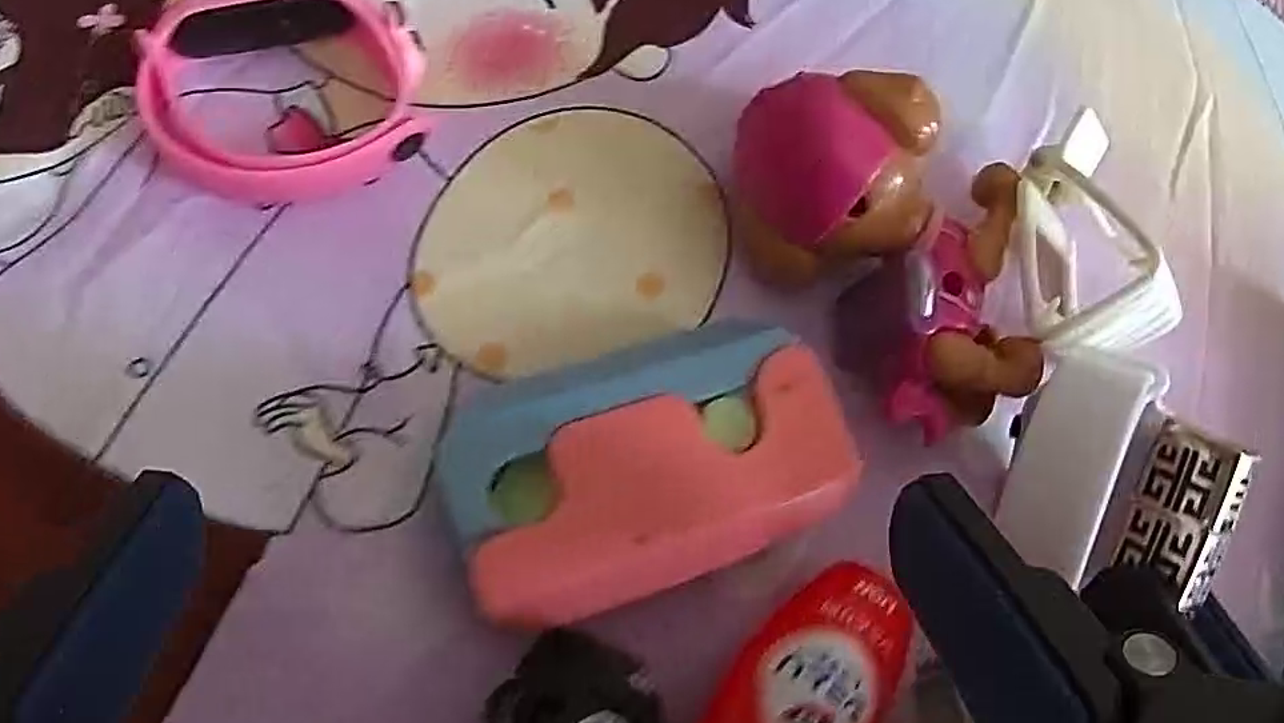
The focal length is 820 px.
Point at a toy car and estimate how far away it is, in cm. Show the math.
Pixel: (675, 458)
Opposite edges: (607, 357), (686, 581)
Size in pixels = sqrt((686 - 607)^2 + (581 - 357)^2) = 238 px
Physical size ≈ 4.0 cm
Depth = focal length * physical size / size in pixels = 820 * 4.0 / 238 = 13.8 cm
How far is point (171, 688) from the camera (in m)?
0.118
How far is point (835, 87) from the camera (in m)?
0.145
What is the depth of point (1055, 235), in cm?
14.4
